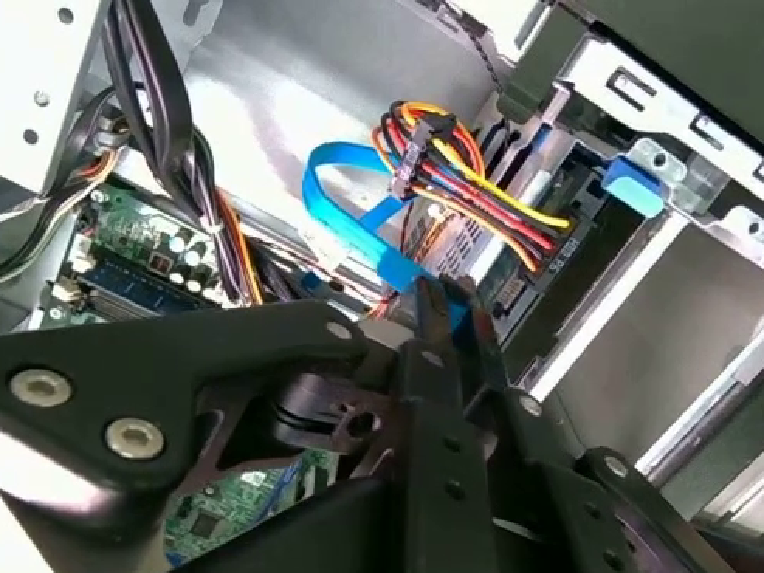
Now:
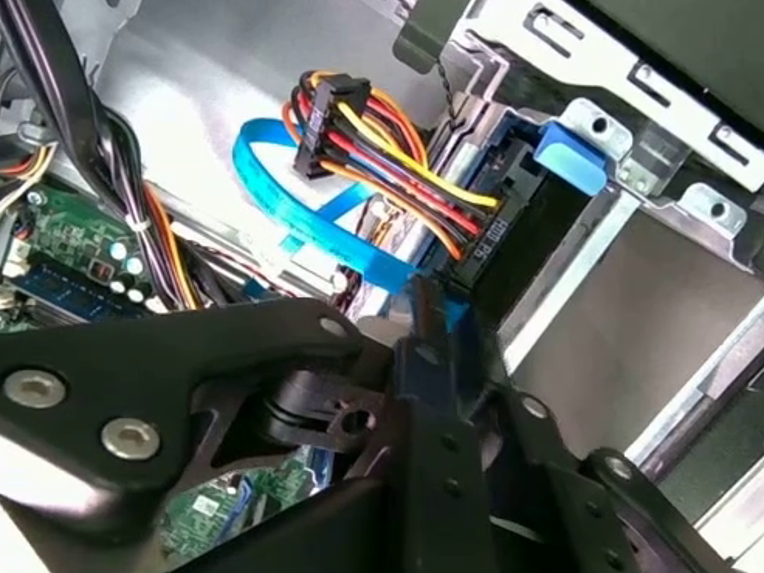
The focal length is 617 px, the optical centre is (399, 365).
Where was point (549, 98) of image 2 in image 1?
[614, 133]
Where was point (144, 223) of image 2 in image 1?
[219, 226]
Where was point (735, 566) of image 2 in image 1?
[733, 520]
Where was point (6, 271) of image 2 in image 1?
[76, 266]
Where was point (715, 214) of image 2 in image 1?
[751, 231]
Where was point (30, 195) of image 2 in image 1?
[93, 194]
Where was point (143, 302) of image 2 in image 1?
[200, 292]
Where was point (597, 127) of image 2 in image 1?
[657, 161]
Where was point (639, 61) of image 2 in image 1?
[700, 113]
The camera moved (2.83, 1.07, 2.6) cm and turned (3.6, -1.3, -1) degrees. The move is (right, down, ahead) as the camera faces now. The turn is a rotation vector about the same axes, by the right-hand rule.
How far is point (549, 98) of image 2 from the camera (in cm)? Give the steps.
In image 1: (614, 133)
Lens distortion: small
Corrected for the turn = (614, 133) rotated by (-3.6, 1.3, 1) degrees = (629, 178)
Parallax in x = 629 − 549 = 80 px
Pixels from centre = 629 − 399 = 230 px
Depth = (focal length × move right − pixels from centre × move ahead) ÷ parallax = (617 × 2.83 − 230 × 2.6) ÷ 80 = (1746.11 − 598) ÷ 80 = 1148.11 ÷ 80 = 14.4 cm
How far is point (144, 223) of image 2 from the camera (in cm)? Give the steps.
In image 1: (219, 226)
Lens distortion: small
Corrected for the turn = (219, 226) rotated by (-3.6, 1.3, 1) degrees = (238, 264)
Parallax in x = 238 − 144 = 94 px
Pixels from centre = 238 − 399 = -161 px
Depth = (focal length × move right − pixels from centre × move ahead) ÷ parallax = (617 × 2.83 − (-161) × 2.6) ÷ 94 = (1746.11 − (-418.6)) ÷ 94 = 2164.71 ÷ 94 = 23.0 cm
